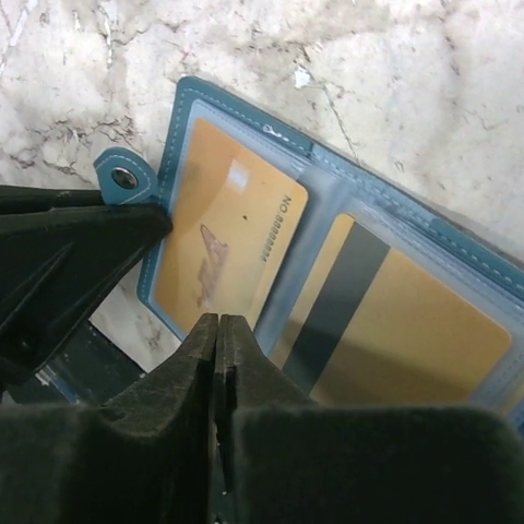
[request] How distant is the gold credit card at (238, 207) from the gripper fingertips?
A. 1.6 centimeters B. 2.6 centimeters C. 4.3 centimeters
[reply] C
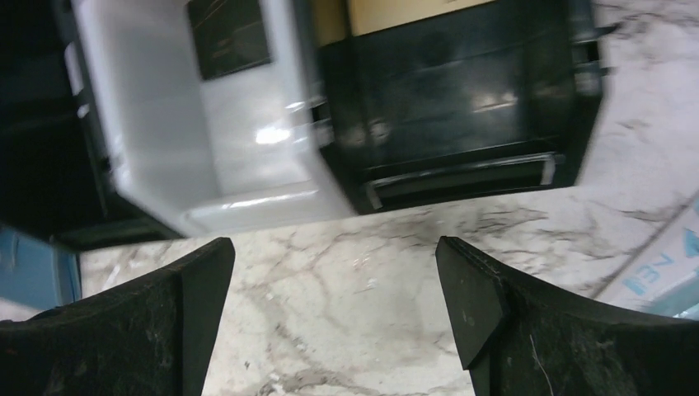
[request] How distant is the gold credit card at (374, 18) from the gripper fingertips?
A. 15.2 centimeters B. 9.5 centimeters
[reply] A
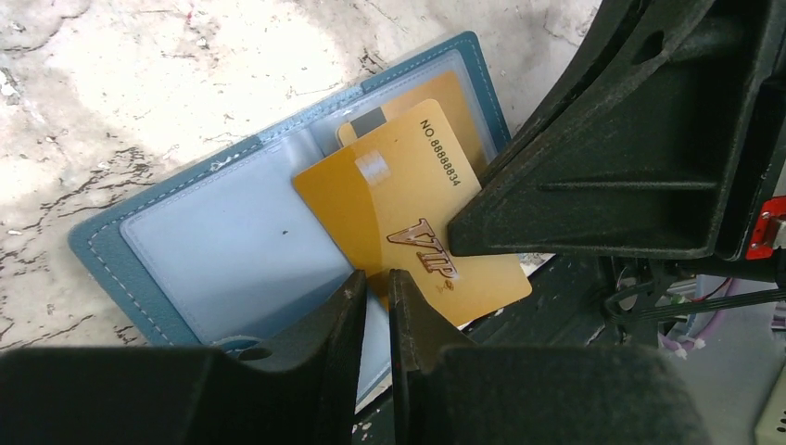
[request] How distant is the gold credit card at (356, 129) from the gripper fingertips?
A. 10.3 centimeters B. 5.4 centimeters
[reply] B
